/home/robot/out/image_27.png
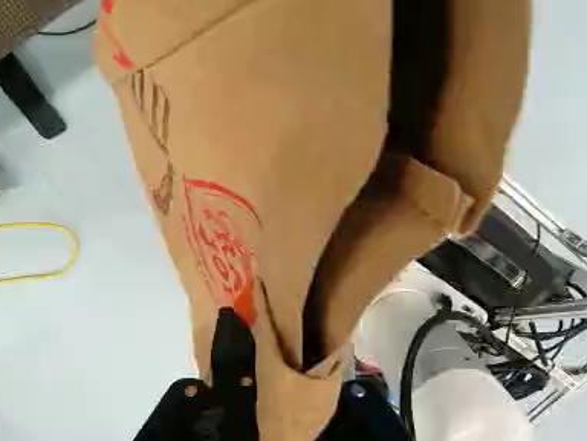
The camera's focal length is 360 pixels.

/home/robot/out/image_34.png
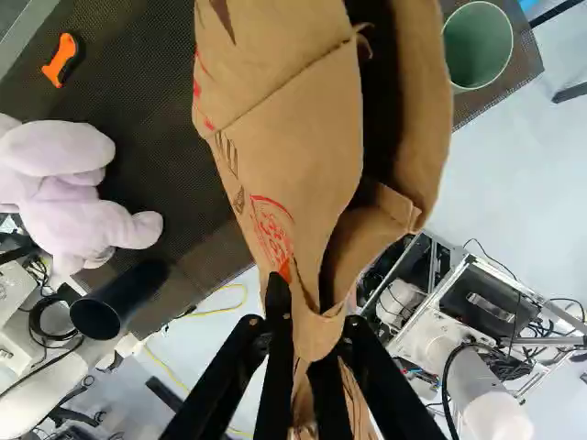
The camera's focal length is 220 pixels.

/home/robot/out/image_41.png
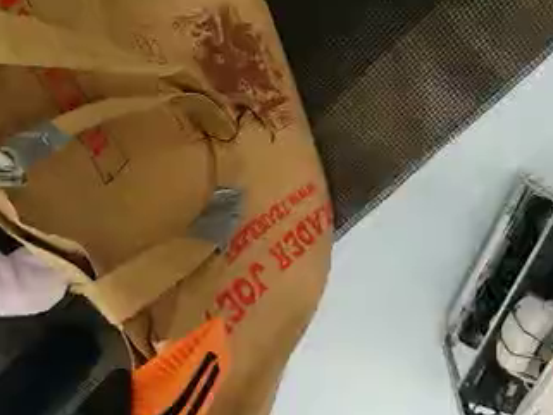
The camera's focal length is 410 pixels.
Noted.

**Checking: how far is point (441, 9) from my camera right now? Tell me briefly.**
About 0.399 m.

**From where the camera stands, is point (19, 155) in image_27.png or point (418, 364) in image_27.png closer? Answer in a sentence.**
Point (418, 364) in image_27.png sits closer.

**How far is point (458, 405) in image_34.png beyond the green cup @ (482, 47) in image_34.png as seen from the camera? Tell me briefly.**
by 0.237 m

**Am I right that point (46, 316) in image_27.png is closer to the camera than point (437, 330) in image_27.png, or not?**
no

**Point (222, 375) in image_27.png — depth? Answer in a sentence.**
It's 0.125 m away.

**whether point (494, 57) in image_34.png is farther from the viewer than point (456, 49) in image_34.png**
no

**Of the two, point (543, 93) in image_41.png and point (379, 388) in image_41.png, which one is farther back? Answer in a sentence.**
The farther one is point (379, 388) in image_41.png.

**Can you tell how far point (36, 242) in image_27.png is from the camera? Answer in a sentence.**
It's roughly 1.076 m from the lens.

